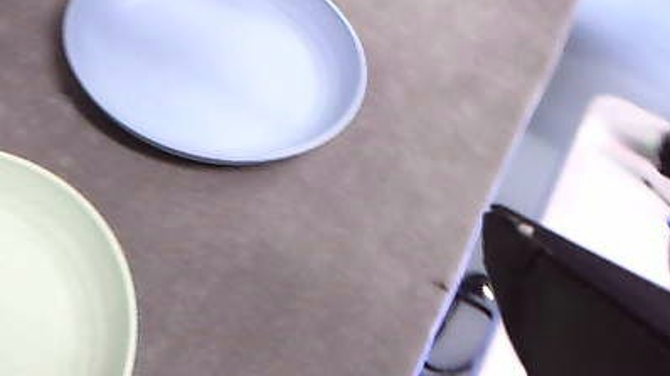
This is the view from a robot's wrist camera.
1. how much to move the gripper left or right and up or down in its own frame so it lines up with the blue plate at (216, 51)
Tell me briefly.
Move 0.8 cm left and 9.3 cm down.
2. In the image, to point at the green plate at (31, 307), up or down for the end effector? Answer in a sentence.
For the fingers to point right at the green plate at (31, 307), the wrist-cam view says move down.
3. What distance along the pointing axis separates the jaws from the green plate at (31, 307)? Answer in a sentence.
The axial distance from the jaws to the green plate at (31, 307) is 19.3 cm.
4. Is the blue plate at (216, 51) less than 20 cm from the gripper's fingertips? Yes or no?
No.
